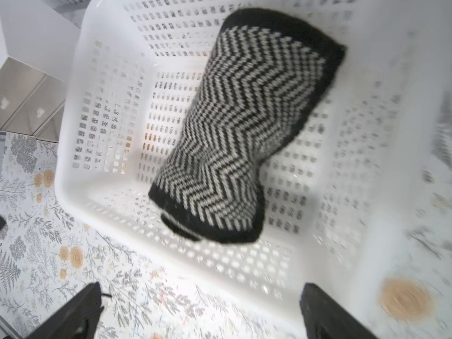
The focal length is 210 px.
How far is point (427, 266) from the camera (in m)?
0.198
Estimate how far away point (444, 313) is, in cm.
19.2
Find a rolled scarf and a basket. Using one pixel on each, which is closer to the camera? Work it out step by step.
Rolled scarf: at (235, 126), depth ≈ 18.6 cm
Basket: at (75, 120), depth ≈ 28.3 cm
Depths: 18.6 < 28.3
Answer: rolled scarf
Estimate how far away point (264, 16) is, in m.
0.179
